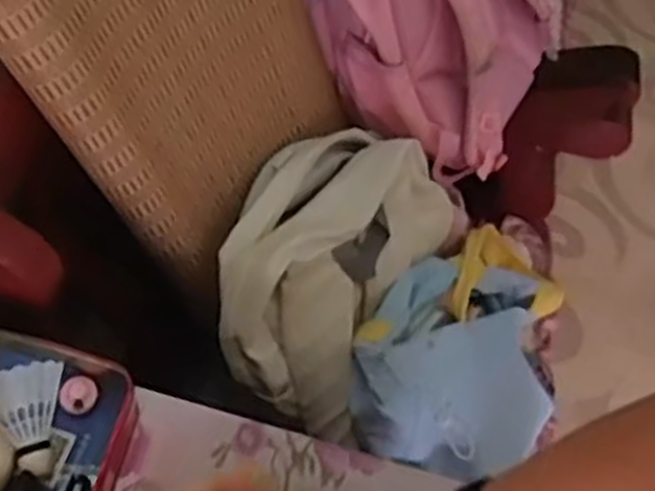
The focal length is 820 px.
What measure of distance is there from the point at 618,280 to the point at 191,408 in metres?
1.172

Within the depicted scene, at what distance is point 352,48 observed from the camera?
0.982 m

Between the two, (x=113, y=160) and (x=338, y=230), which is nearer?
(x=113, y=160)

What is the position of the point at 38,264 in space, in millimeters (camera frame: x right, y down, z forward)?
(-223, 15, 623)

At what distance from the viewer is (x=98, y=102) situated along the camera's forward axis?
2.295ft

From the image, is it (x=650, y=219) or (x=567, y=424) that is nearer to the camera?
(x=567, y=424)

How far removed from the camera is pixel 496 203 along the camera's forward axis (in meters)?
1.308

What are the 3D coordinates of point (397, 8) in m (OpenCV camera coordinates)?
(0.078, -0.263, 0.904)

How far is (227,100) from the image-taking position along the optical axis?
0.879 m

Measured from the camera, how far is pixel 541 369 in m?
1.171

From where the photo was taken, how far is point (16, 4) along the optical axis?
0.597m

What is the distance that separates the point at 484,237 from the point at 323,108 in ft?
0.957

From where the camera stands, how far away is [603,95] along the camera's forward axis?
1120 millimetres

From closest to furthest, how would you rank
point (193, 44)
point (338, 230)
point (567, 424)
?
point (193, 44) → point (338, 230) → point (567, 424)

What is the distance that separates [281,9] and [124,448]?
0.498m

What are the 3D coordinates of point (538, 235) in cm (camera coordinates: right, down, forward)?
(31.9, -1.9, 129.9)

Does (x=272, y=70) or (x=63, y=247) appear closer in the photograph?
(x=63, y=247)

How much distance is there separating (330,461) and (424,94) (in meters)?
0.505

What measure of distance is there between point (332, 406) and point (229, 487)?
1.004 feet

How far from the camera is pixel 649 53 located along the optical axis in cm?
194.6

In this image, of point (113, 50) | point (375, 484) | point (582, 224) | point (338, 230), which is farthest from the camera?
point (582, 224)

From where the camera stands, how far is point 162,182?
0.795m

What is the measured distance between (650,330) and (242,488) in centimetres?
114.5
